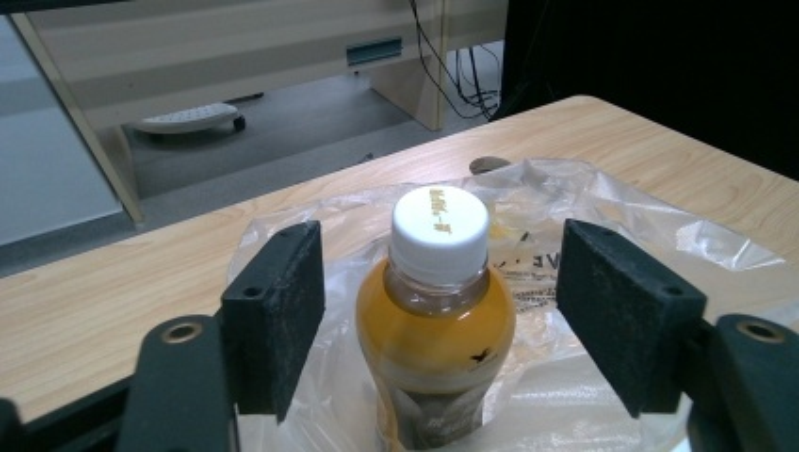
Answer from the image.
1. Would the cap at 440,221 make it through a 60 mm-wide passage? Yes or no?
yes
